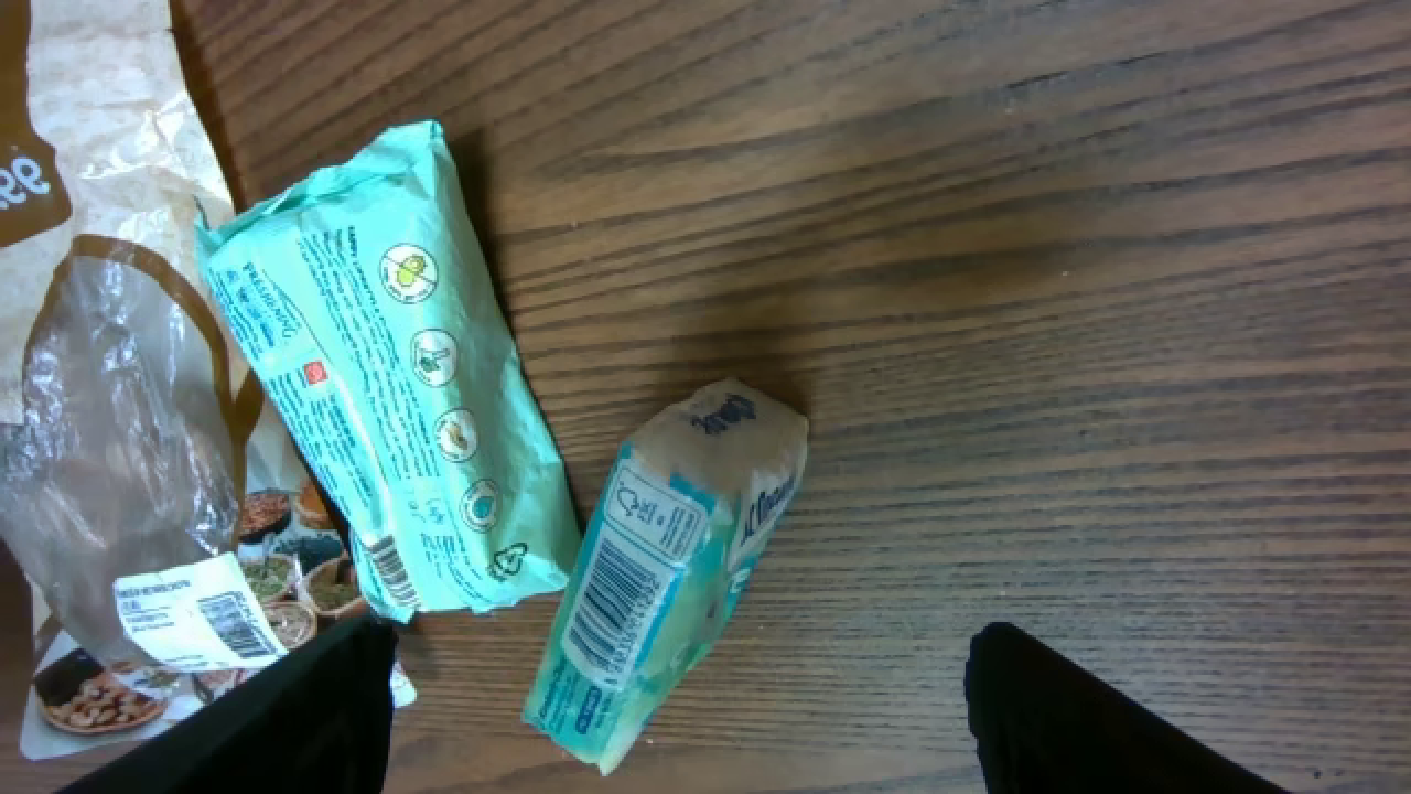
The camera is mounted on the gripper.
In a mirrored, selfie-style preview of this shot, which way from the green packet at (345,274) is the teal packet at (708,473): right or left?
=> left
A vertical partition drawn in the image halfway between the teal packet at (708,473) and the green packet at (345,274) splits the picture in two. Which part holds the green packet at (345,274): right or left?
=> left
